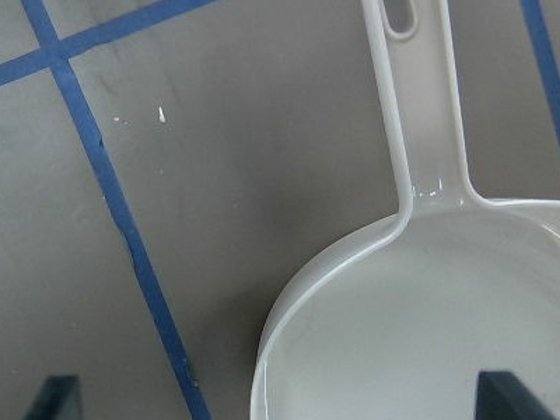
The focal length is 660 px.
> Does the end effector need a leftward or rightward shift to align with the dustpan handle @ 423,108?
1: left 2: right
2
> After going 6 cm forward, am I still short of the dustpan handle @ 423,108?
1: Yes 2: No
1
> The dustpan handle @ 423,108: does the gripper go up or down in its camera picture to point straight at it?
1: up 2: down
1
